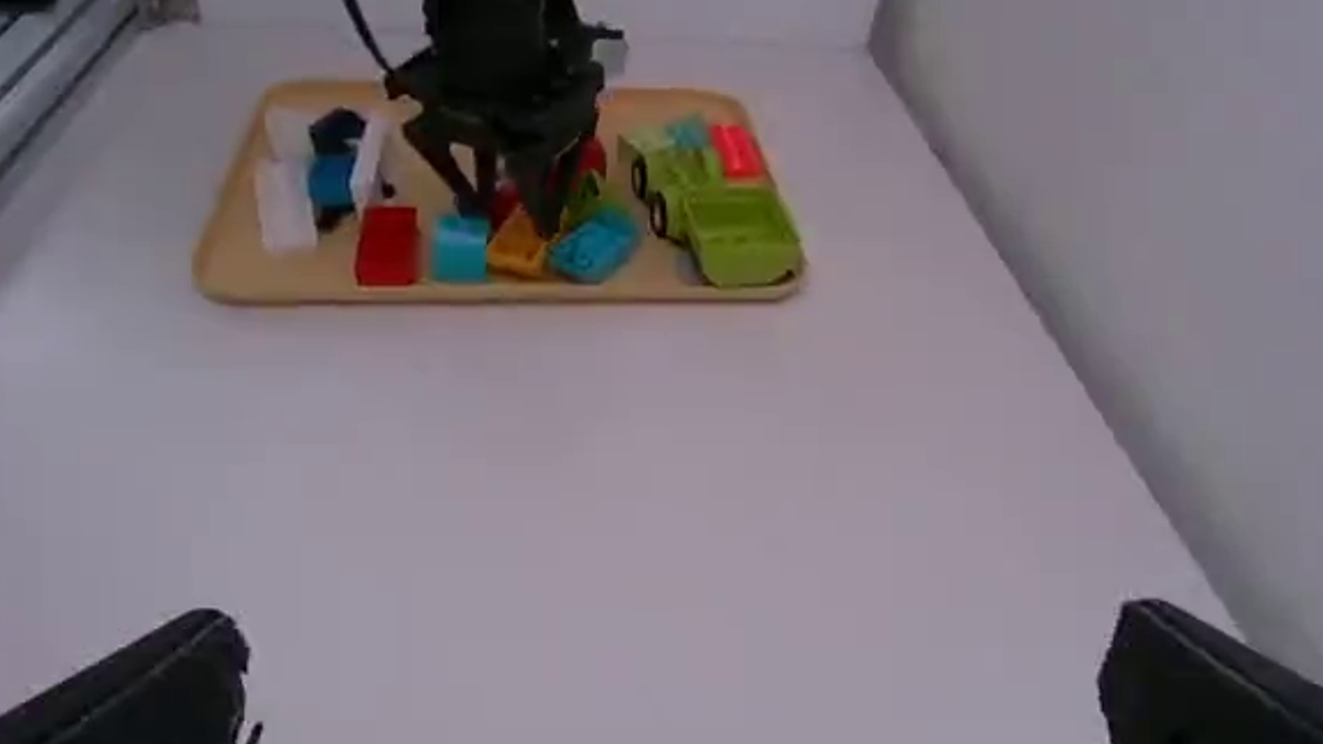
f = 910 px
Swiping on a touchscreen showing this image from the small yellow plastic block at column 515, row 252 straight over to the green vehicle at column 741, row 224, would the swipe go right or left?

right

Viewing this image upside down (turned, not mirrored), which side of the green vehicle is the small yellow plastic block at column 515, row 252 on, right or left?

right

